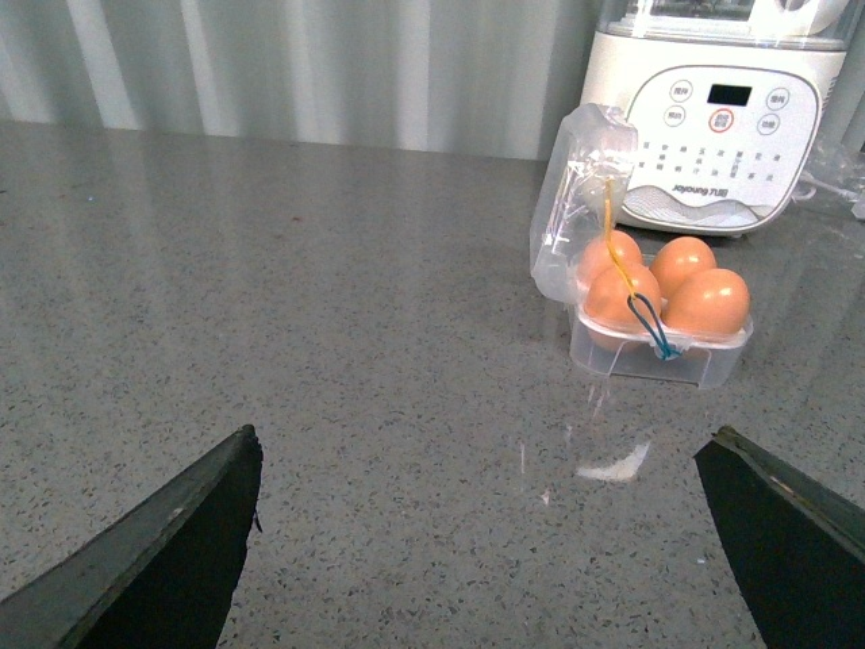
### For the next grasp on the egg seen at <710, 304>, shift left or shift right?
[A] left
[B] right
B

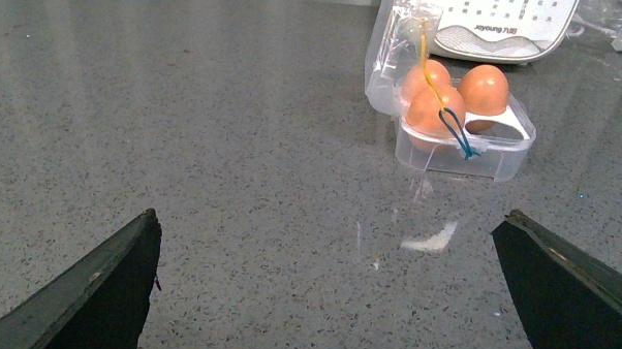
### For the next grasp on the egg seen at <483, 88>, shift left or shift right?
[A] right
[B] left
A

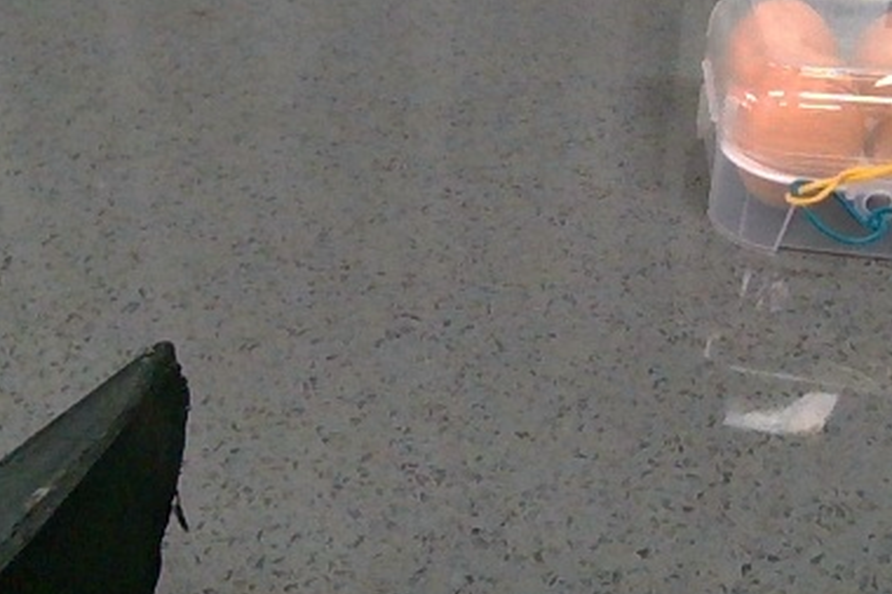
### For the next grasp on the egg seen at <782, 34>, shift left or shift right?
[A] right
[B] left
A

